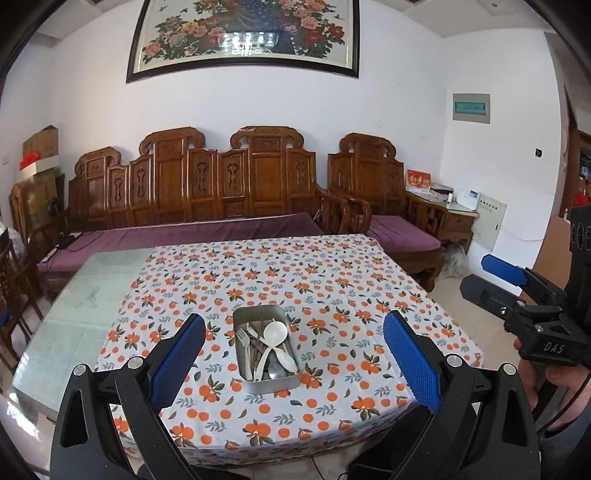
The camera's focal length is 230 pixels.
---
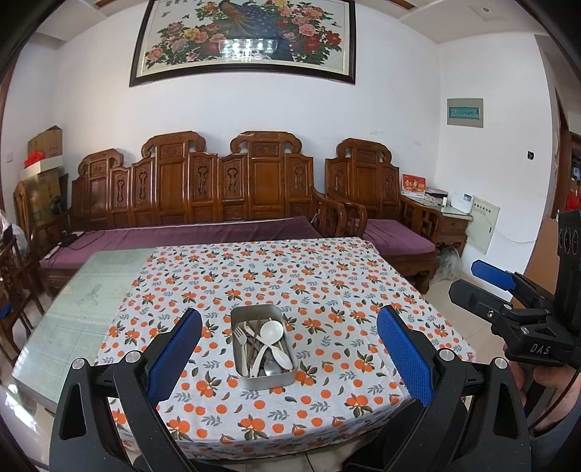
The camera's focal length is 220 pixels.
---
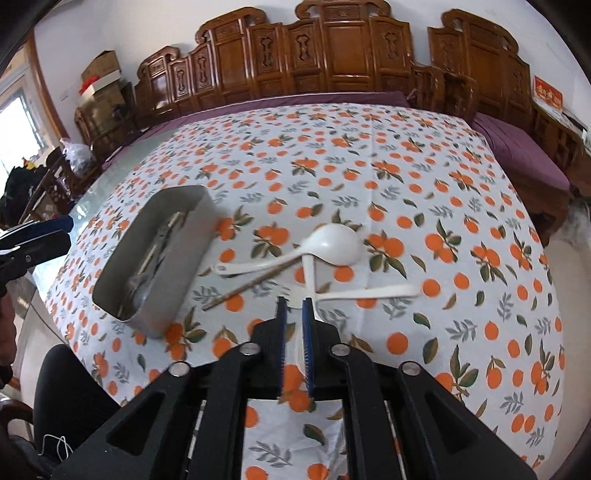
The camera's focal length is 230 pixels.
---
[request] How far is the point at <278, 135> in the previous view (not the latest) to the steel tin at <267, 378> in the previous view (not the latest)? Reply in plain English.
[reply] Going straight from the point at <278, 135> in the previous view (not the latest) to the steel tin at <267, 378> in the previous view (not the latest) covers 5.1 feet.
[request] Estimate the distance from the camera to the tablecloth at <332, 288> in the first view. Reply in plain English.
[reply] The tablecloth at <332, 288> in the first view lies at roughly 2.3 feet from the camera.
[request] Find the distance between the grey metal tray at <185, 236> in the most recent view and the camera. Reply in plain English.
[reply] Along the camera's viewing axis, the grey metal tray at <185, 236> in the most recent view is 0.8 feet out.
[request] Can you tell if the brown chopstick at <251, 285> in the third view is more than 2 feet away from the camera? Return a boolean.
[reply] false
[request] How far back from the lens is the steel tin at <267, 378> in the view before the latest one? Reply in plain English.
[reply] The distance between the lens and the steel tin at <267, 378> in the view before the latest one is 1.2 feet.
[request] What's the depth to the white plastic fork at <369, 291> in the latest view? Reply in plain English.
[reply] The white plastic fork at <369, 291> in the latest view is at a depth of 0.7 feet.
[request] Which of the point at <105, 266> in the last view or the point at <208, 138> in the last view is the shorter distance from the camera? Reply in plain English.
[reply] Looking at the point at <105, 266> in the last view and the point at <208, 138> in the last view, the camera sits closer to the point at <105, 266> in the last view.
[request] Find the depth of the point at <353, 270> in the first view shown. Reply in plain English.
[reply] The estimated depth of the point at <353, 270> in the first view shown from the camera is 2.6 feet.
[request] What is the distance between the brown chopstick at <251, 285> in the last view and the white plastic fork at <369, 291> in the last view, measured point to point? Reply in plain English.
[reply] The actual distance between the brown chopstick at <251, 285> in the last view and the white plastic fork at <369, 291> in the last view is close to 0.4 feet.
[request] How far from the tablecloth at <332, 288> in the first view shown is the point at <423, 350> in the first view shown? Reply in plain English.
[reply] The point at <423, 350> in the first view shown and the tablecloth at <332, 288> in the first view shown sit about 2.1 feet from each other.
